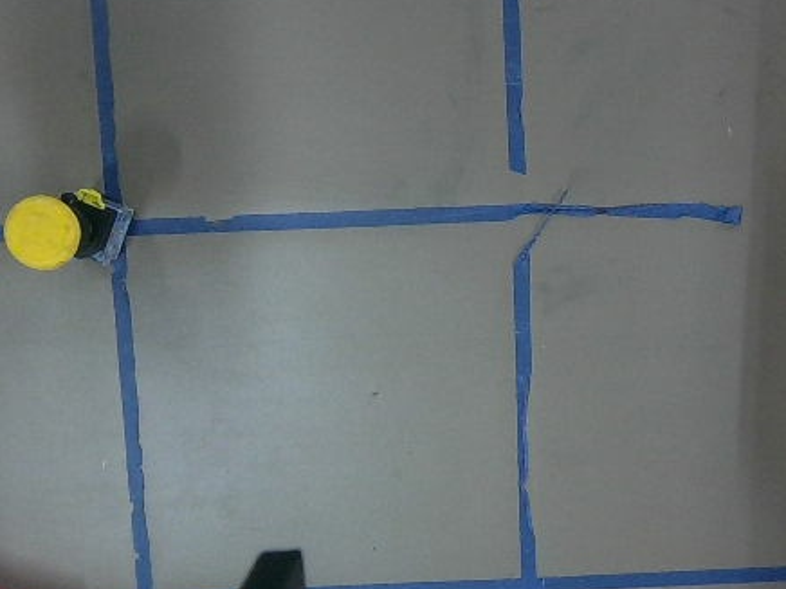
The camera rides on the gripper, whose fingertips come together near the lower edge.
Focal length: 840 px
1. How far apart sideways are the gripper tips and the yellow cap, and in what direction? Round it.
10 in left.
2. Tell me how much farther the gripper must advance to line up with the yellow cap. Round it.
11 in.
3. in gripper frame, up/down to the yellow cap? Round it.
The yellow cap is 2 in up.
